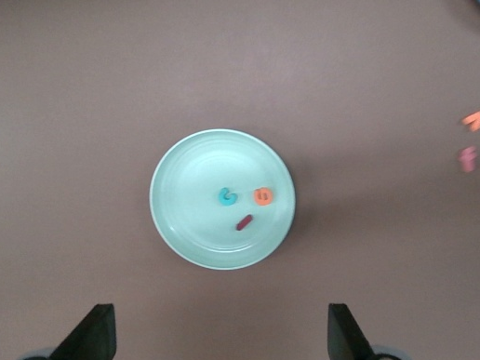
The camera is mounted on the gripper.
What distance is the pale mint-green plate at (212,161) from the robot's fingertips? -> 35.0 cm.
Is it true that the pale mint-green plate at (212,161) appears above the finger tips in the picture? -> Yes.
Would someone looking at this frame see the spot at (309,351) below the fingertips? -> Yes.
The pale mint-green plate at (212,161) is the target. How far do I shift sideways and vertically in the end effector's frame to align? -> 3.6 cm to the left, 5.2 cm up.
